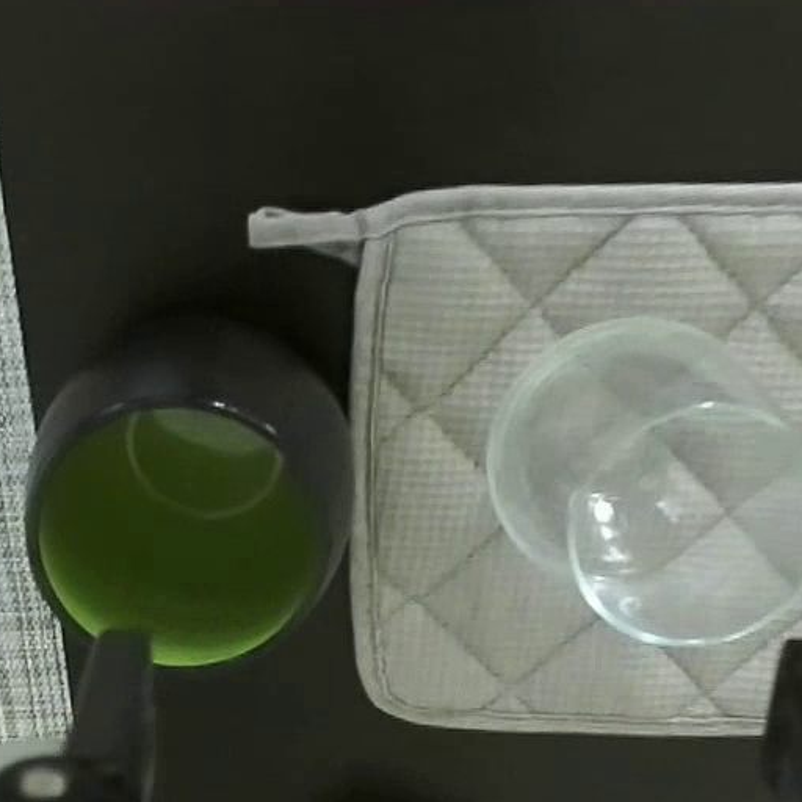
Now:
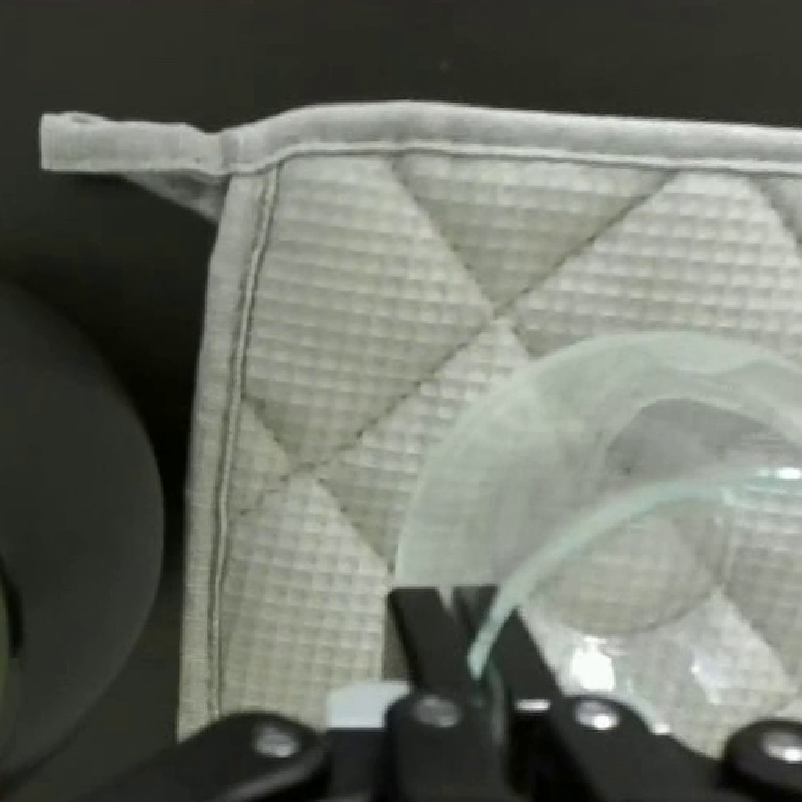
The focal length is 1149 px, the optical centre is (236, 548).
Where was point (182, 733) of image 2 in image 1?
[353, 576]
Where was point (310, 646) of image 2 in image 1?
[431, 515]
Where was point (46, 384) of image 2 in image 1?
[302, 396]
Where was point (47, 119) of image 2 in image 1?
[251, 217]
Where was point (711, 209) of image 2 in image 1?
[655, 236]
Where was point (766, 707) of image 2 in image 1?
[707, 523]
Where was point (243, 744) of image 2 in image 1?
on the gripper
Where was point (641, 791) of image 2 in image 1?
on the gripper
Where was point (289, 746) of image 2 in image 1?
on the gripper
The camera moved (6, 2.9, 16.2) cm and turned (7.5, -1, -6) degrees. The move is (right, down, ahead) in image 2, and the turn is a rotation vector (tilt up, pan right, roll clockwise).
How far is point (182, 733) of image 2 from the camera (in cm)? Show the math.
In image 1: (353, 576)
Lens distortion: small
Corrected for the turn = (353, 576) rotated by (-7.5, 1, 6) degrees = (363, 741)
Shift in x = 363 - 182 = 181 px
Pixels from centre = 363 - 236 = 127 px
Depth = (focal length · move right - pixels from centre · move ahead) / shift = (1149 · 6 - 127 · 16.2) / 181 = (6894 - 2057.4) / 181 = 4836.6 / 181 = 26.7 cm
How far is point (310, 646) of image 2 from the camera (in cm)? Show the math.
In image 1: (431, 515)
Lens distortion: small
Corrected for the turn = (431, 515) rotated by (-7.5, 1, 6) degrees = (447, 688)
Shift in x = 447 - 310 = 137 px
Pixels from centre = 447 - 236 = 211 px
Depth = (focal length · move right - pixels from centre · move ahead) / shift = (1149 · 6 - 211 · 16.2) / 137 = (6894 - 3418.2) / 137 = 3475.8 / 137 = 25.4 cm
